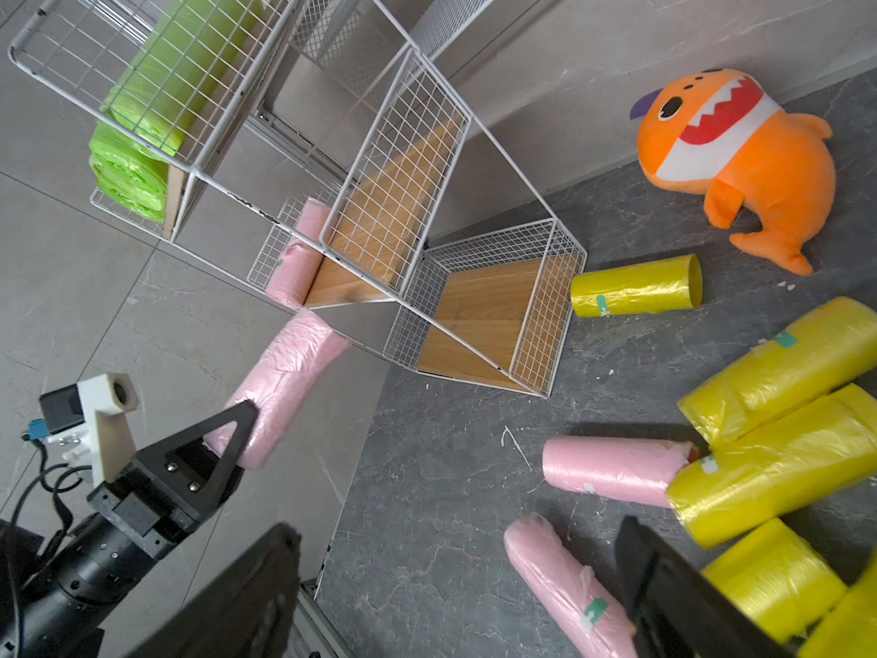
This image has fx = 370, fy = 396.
Prompt: From the camera's angle, does the green roll @ (x=168, y=83) head right if it's pushed at the outermost pink roll @ (x=567, y=588)?
Response: yes

Prompt: If I widen the canvas only on the side where the green roll @ (x=168, y=83) lies relative to the gripper, do I extend the left or right edge?
Response: left

Prompt: After rotating the image 180 degrees, would the outermost pink roll @ (x=567, y=588) be shown lower than the green roll @ (x=168, y=83)?
Response: no

